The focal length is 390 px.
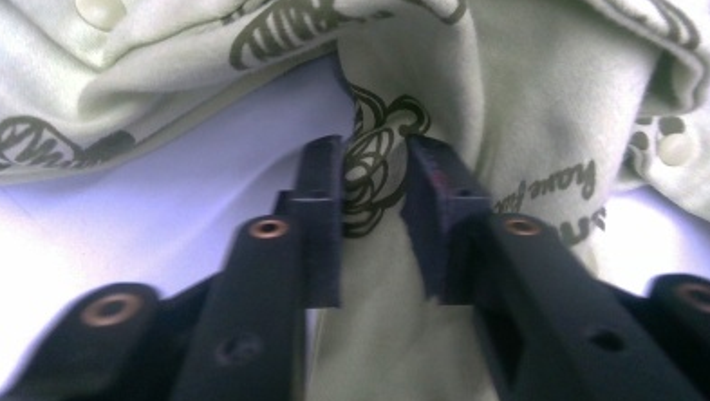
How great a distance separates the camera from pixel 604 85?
0.090 metres

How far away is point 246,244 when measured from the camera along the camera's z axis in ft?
0.240

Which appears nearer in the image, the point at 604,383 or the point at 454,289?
the point at 604,383

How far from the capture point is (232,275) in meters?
0.065

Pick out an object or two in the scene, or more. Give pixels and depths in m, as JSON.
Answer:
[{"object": "snap button", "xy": [100, 6], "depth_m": 0.100}, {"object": "baby suit", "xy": [532, 96], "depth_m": 0.099}]

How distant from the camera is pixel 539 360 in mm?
59

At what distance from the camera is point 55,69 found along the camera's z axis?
0.099 m

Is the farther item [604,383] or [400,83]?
[400,83]

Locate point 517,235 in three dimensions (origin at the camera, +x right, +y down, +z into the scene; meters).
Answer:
(0.031, 0.007, 0.076)

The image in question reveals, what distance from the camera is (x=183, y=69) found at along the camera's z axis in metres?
0.098

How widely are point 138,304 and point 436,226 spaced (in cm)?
6.0

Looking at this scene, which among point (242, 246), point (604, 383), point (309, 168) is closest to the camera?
point (604, 383)

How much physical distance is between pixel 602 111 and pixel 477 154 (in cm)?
3.0

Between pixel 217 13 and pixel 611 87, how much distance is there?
3.82 inches

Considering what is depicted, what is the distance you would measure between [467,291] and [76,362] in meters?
0.073

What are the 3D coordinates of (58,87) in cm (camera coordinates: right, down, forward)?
(-7.5, -2.9, 9.8)

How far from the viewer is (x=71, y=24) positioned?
9.9 centimetres

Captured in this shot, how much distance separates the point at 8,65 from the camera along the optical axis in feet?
0.316
